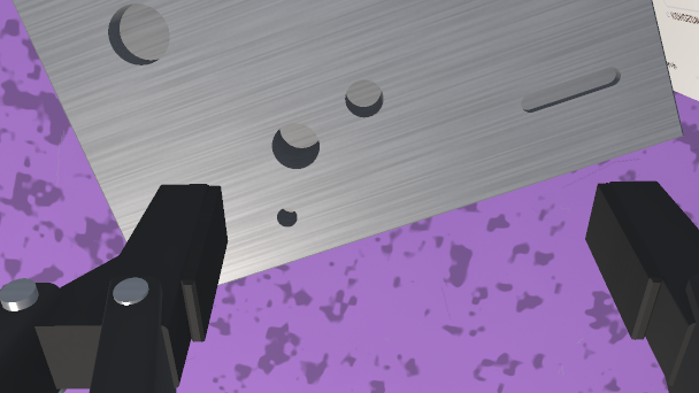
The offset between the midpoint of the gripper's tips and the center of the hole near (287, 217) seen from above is 3.5 centimetres.
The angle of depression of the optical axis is 70 deg.
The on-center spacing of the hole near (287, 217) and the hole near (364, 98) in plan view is 3.8 centimetres.
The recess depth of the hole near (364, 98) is 1.2 centimetres.
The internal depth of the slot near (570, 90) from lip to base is 0.3 centimetres.
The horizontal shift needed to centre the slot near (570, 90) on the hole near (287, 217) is 7.9 centimetres.
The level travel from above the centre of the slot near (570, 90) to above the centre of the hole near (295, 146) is 7.0 centimetres.
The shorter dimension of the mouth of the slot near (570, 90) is 0.5 centimetres.
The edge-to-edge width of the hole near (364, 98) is 1.0 centimetres.
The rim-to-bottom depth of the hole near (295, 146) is 1.9 centimetres.
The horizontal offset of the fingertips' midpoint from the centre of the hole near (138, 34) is 6.7 centimetres.
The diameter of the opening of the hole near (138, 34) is 1.5 centimetres.
